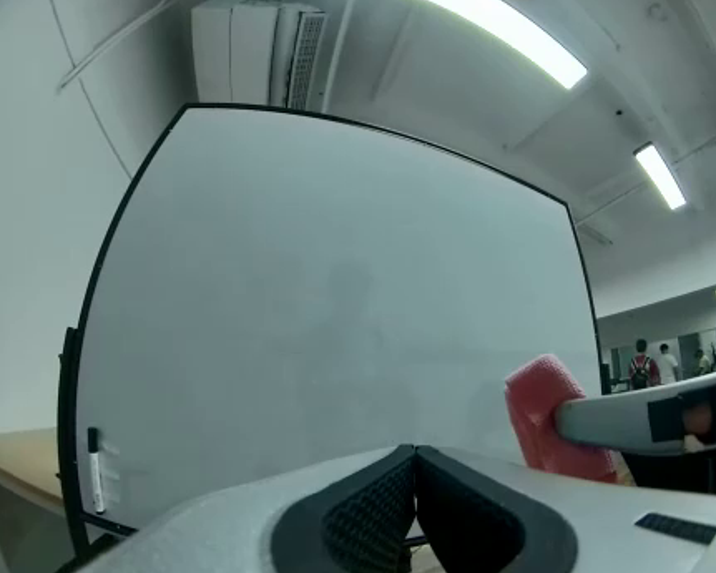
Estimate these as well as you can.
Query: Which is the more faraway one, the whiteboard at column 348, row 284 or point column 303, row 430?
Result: The whiteboard at column 348, row 284.
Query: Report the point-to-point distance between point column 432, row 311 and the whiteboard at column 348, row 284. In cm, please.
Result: Around 16.6 cm.
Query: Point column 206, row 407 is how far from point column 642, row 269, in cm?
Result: Around 486.0 cm.
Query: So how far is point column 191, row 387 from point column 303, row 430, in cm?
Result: Around 18.3 cm.
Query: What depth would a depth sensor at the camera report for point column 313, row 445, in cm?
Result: Around 34.3 cm.
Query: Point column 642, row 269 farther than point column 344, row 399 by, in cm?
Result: Around 194.8 cm.
